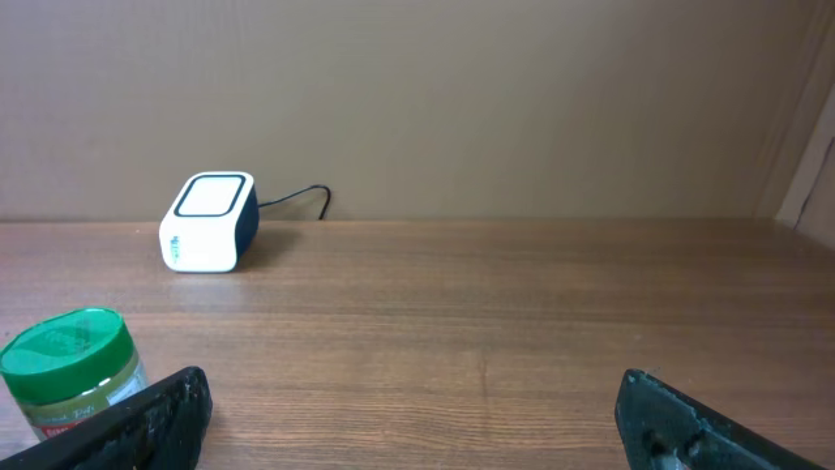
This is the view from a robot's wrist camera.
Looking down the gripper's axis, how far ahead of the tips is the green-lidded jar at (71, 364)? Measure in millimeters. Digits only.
120
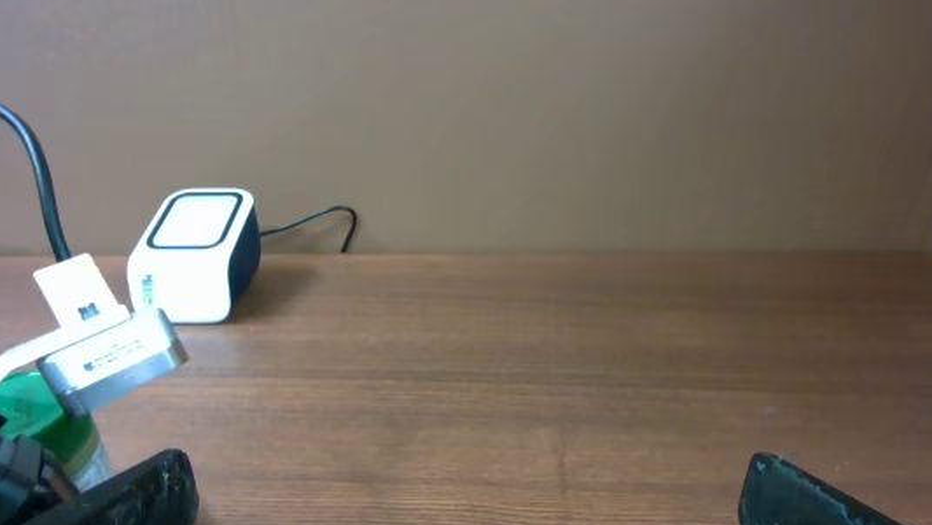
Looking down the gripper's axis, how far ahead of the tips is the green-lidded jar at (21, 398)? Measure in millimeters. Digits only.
154
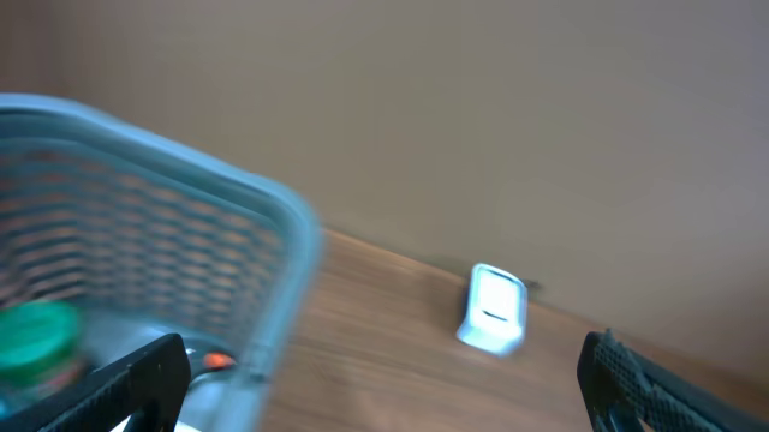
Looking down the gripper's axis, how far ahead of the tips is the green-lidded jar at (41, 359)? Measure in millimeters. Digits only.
177
